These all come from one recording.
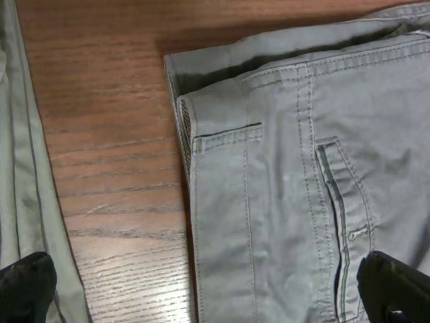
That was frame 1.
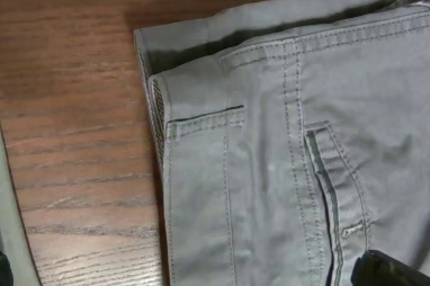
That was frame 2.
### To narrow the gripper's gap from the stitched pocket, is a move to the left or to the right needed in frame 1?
Right.

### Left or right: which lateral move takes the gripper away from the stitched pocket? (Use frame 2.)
Left.

